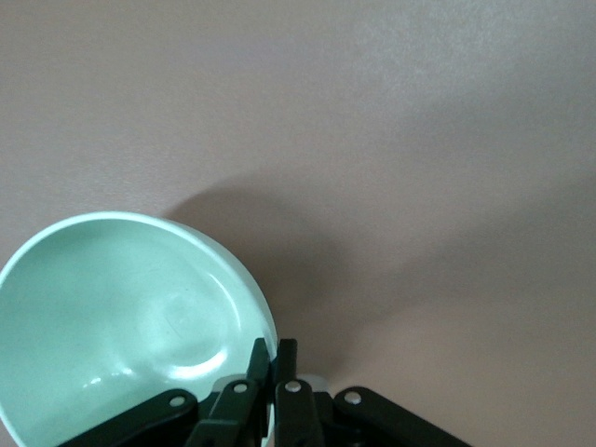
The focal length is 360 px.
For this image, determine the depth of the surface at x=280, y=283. Roughly 20.6 centimetres.
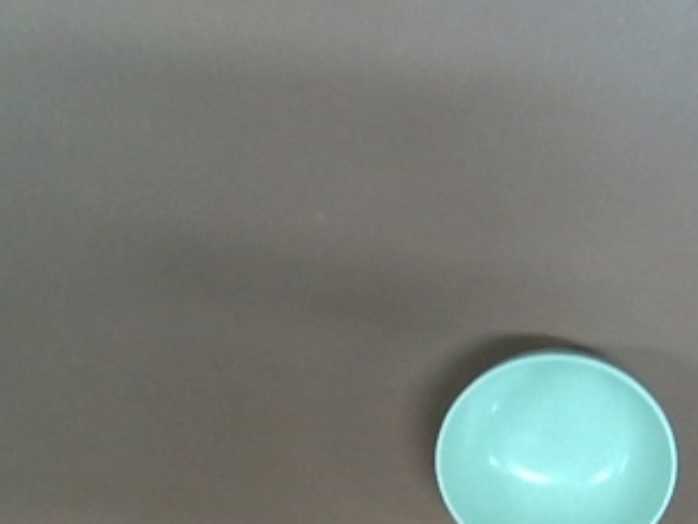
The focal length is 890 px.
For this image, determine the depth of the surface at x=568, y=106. Roughly 47.3 centimetres.
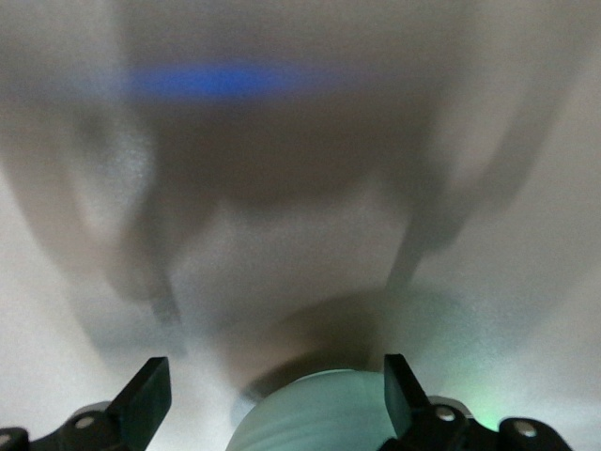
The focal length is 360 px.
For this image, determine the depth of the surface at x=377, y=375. Roughly 18.2 centimetres.
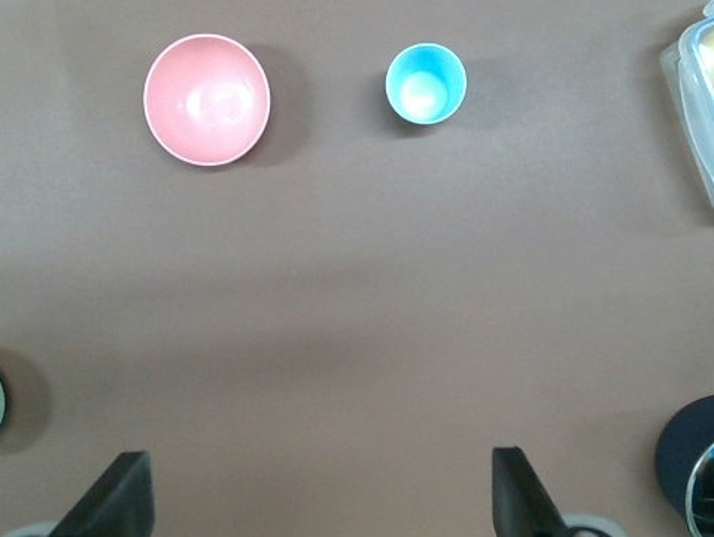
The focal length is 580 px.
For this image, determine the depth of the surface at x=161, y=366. Roughly 69.5 centimetres.
